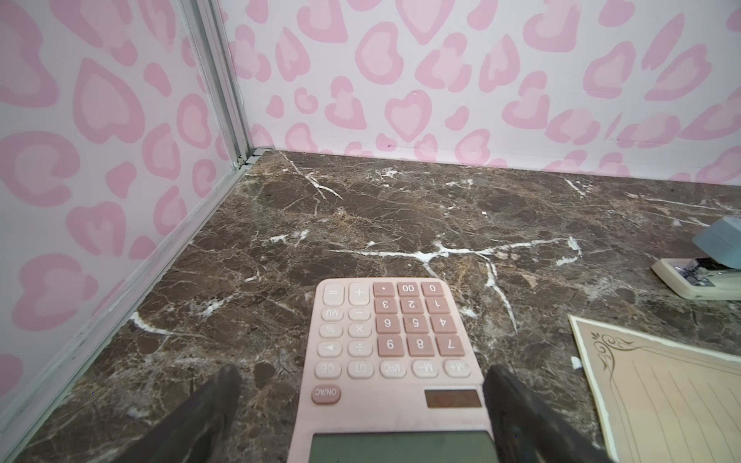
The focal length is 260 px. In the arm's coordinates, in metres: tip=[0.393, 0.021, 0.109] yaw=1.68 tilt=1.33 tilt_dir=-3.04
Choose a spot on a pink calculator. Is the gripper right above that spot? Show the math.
Pink calculator: pixel (392, 397)
Where the gripper would land: (355, 436)
Gap right in the picture ≈ 0.022 m
Gap up in the picture ≈ 0.020 m
Picture right, in the arm's axes = (cos(yaw), sin(yaw)) = (cos(1.68), sin(1.68)) = (-0.109, 0.994)
Picture up, in the arm's axes = (-sin(yaw), cos(yaw)) = (-0.994, -0.109)
Move = gap right × picture right + gap up × picture up = 0.022 × (-0.109, 0.994) + 0.020 × (-0.994, -0.109) = (-0.022, 0.020) m
Goal = tip + move = (0.393, 0.021) + (-0.022, 0.020) = (0.371, 0.041) m
Distance to move = √((-0.022)² + 0.020²) = 0.030 m
Lined up (within 0.02 m)? 0.030 ≥ 0.02, so no
